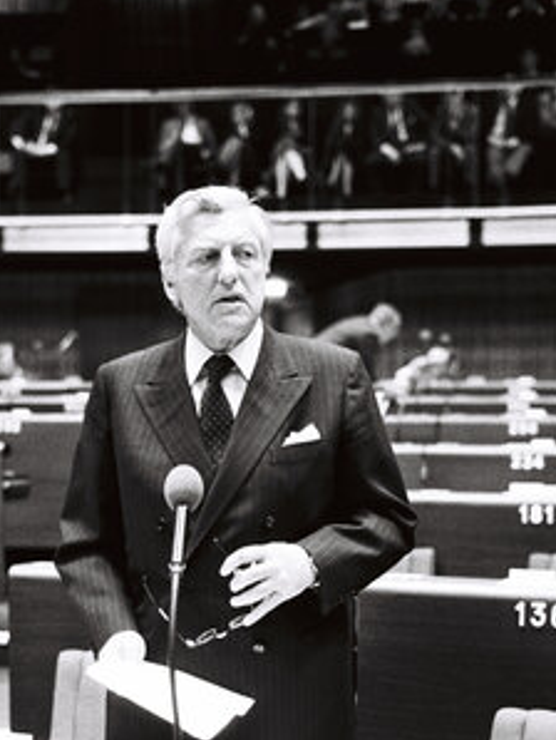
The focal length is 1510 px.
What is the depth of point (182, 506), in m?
1.686
